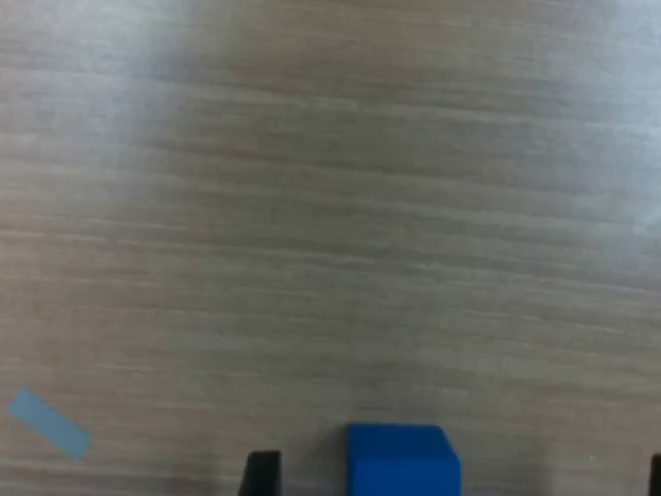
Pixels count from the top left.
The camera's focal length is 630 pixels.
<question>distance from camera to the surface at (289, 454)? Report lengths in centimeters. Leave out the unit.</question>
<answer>17.4</answer>
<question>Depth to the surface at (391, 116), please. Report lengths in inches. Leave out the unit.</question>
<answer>6.7</answer>
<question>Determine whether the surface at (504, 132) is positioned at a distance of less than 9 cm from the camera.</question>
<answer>no</answer>
